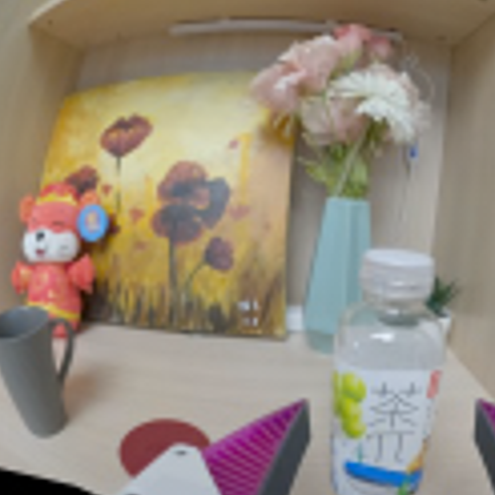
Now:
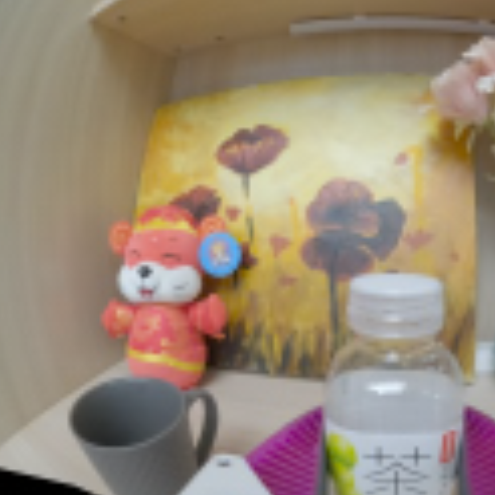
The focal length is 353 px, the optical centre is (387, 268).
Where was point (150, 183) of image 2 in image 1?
[52, 162]
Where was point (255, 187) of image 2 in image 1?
[125, 167]
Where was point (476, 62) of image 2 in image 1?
[288, 63]
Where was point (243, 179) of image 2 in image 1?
[117, 160]
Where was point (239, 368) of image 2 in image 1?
[105, 319]
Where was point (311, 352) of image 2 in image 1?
[155, 305]
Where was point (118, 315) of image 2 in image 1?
[22, 274]
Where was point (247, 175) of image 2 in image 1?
[120, 157]
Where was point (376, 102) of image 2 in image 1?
[222, 95]
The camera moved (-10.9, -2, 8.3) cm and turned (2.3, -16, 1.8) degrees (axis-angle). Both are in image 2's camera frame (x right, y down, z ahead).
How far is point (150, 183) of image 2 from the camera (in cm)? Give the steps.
Same point in image 1: (52, 162)
Lens distortion: too large to triangulate
Depth ≈ 44.1 cm
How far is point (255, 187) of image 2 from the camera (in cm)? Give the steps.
Same point in image 1: (125, 167)
Lens distortion: too large to triangulate
Depth ≈ 42.7 cm
